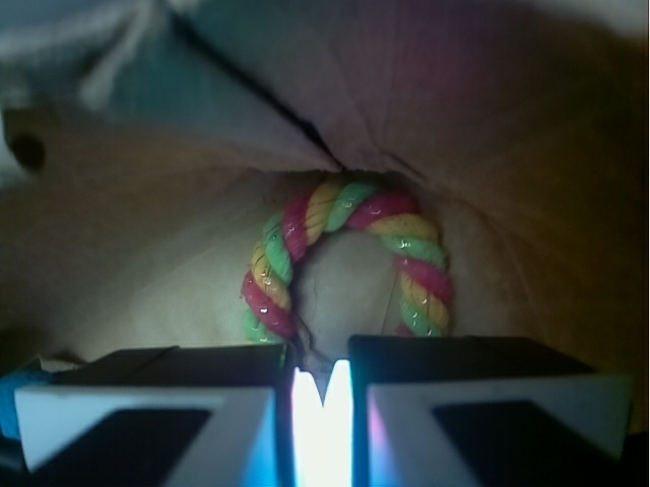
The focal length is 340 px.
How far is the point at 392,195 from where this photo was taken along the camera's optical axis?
0.125 meters

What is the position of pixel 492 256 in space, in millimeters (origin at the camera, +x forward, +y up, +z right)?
(126, -3, 70)

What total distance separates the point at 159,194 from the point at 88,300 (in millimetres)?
60

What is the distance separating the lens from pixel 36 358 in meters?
0.142

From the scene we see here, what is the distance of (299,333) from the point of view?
0.130m

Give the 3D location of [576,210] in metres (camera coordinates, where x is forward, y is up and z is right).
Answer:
(0.123, 0.015, 0.104)

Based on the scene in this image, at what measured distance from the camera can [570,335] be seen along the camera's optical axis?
0.118 meters

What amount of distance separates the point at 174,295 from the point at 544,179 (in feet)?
0.506

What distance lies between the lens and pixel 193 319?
0.137 meters

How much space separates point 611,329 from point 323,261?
0.373 feet

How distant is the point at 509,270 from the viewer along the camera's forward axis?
124 millimetres

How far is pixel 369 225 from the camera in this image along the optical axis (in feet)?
0.418

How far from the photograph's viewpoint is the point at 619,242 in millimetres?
120

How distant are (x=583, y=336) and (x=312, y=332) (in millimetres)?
103

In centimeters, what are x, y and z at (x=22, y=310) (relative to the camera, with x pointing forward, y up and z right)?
(13.9, -2.8, -12.8)

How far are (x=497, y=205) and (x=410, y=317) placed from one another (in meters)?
0.054

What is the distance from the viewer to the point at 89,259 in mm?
137
